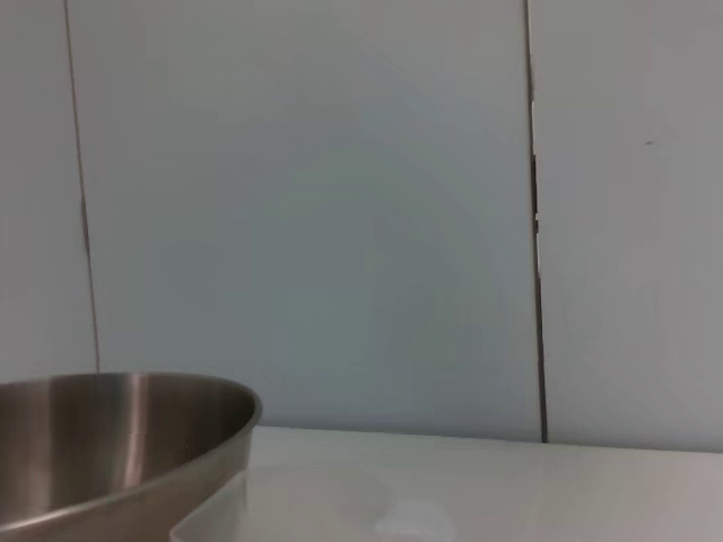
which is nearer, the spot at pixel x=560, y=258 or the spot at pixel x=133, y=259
the spot at pixel x=560, y=258

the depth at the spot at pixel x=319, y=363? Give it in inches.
22.3in

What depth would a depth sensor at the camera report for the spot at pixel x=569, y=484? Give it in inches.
17.0in

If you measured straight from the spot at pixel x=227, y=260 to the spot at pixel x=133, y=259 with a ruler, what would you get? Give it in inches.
3.8in

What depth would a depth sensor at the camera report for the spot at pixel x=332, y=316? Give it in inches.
21.9in

